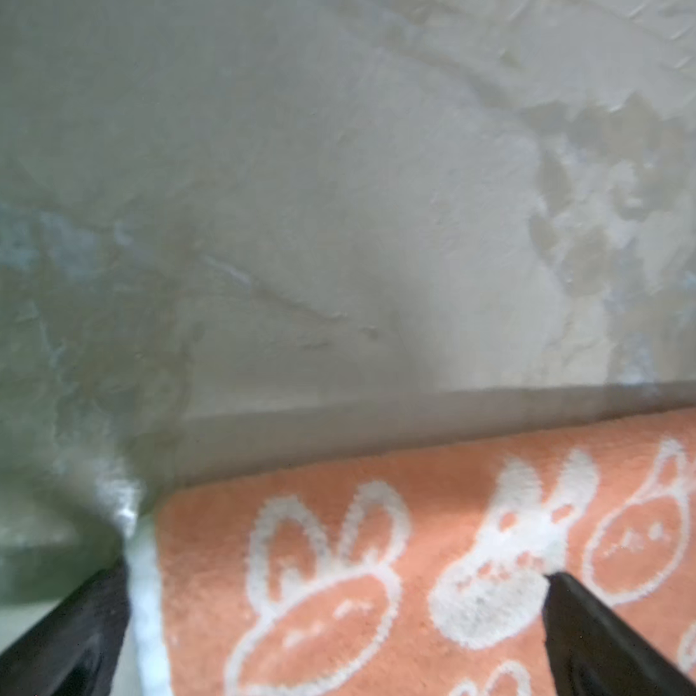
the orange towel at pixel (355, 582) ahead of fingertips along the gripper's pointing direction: 12 millimetres
